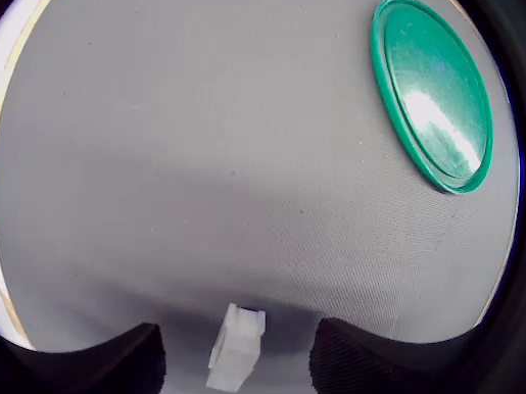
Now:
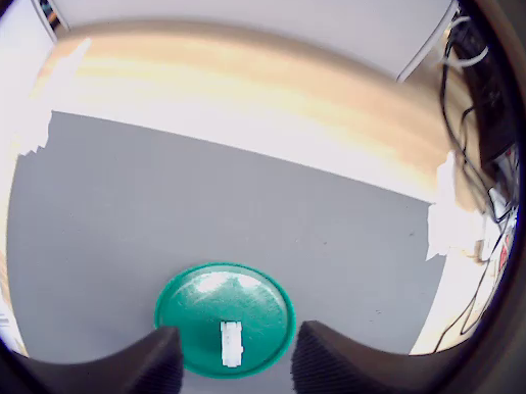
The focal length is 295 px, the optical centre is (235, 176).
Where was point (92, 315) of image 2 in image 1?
[208, 88]
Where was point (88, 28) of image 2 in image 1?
out of view
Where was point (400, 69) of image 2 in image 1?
out of view
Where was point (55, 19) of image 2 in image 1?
out of view
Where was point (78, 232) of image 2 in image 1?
out of view
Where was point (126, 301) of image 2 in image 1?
[307, 33]
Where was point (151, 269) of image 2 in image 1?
out of view
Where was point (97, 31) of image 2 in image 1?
out of view
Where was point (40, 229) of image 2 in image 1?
out of view
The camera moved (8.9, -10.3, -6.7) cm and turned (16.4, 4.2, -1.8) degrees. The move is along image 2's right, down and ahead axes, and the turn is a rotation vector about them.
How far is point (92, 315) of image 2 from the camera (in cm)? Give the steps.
Match in image 1: (208, 88)
Lens distortion: too large to triangulate
Depth ≈ 15.3 cm
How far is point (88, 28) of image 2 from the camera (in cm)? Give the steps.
Match in image 1: out of view, so can't triangulate
Depth ≈ 20.8 cm
